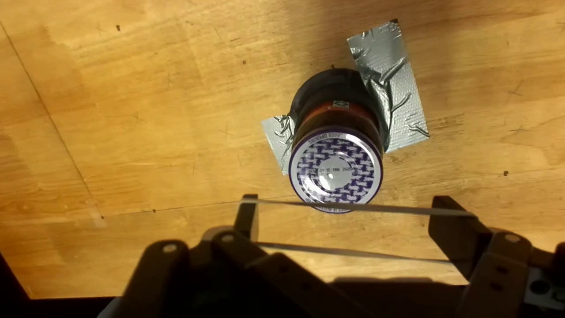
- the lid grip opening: 6.5 cm.
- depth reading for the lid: 23.0 cm.
